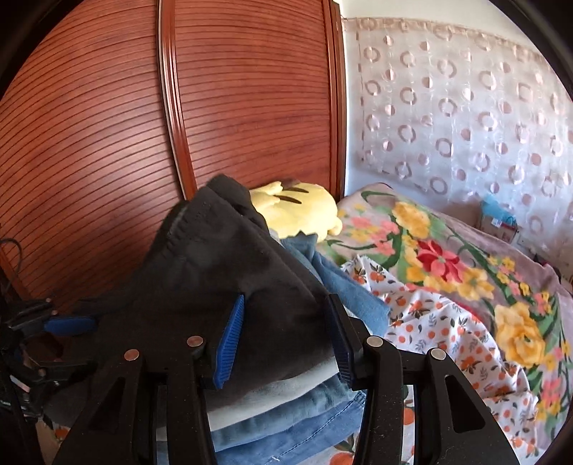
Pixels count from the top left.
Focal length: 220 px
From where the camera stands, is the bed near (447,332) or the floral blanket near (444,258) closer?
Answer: bed
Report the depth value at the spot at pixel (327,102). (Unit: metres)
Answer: 0.819
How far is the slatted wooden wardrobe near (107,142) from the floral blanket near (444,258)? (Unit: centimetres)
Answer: 115.6
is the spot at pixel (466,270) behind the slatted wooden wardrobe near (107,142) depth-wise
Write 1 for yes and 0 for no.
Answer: 1
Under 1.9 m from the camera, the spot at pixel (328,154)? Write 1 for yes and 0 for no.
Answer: 1
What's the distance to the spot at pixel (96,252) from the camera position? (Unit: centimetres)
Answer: 48.6
